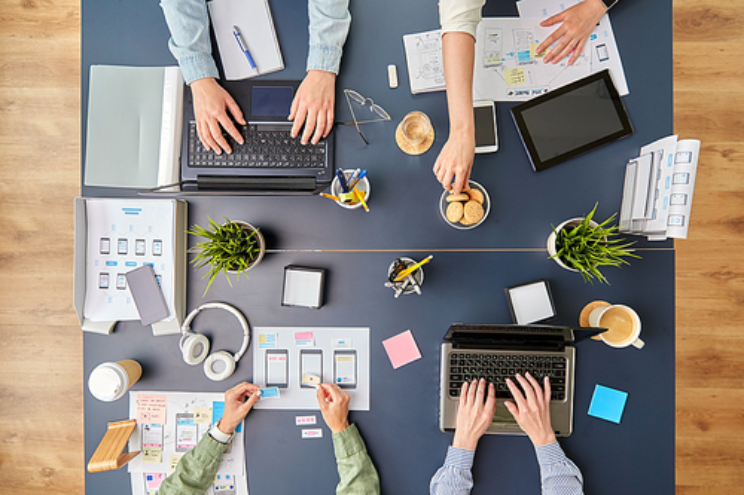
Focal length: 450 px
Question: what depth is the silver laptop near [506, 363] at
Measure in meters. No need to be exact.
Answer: 1.10m

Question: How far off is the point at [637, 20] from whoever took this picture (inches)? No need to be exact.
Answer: 44in

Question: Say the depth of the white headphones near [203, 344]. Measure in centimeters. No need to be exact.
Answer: 114cm

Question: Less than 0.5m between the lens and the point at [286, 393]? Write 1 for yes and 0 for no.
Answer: 0

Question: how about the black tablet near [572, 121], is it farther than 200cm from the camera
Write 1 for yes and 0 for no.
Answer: 0

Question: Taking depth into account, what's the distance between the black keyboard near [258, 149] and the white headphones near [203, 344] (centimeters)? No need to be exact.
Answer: 51cm

